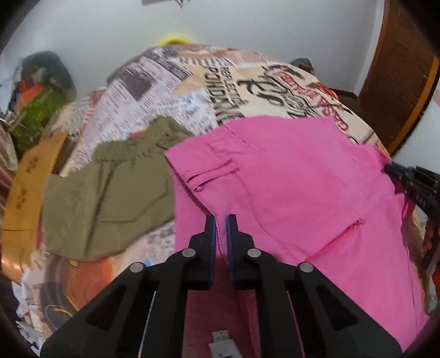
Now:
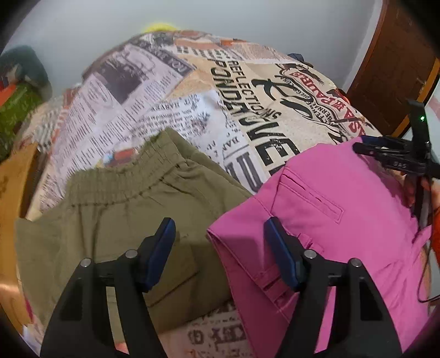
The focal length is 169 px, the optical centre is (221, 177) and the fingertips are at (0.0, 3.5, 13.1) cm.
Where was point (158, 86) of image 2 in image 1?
[164, 88]
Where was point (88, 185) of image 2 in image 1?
[108, 149]
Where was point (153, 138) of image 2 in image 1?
[155, 120]
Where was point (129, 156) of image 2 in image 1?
[141, 135]
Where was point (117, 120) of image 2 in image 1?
[134, 112]
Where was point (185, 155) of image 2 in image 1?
[173, 129]
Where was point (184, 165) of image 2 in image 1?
[170, 133]
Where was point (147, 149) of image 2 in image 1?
[150, 127]
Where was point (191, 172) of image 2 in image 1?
[172, 136]
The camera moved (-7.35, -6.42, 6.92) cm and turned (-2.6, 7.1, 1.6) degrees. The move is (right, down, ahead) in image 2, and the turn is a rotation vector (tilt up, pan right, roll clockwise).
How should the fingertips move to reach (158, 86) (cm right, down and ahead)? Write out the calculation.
Same point in image 1: (164, 88)
Lens distortion: too large to triangulate
Estimated depth ≈ 24.4 cm
Right of the camera ≈ -10.7 cm
Down from the camera ≈ -15.4 cm
From the fingertips = (right, down, depth) - fingertips = (-10.7, -15.4, 24.4) - (0.0, 3.5, 13.1) = (-10.7, -18.9, 11.3) cm
Would closing now pinch that exact spot? no
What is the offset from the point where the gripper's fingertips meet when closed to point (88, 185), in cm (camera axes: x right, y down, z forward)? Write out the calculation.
Same point in image 1: (108, 149)
Lens distortion: too large to triangulate
Estimated depth ≈ 15.6 cm
Right of the camera ≈ -15.9 cm
Down from the camera ≈ 1.0 cm
From the fingertips = (right, down, depth) - fingertips = (-15.9, 1.0, 15.6) - (0.0, 3.5, 13.1) = (-15.9, -2.5, 2.5) cm
Would closing now pinch that exact spot? no
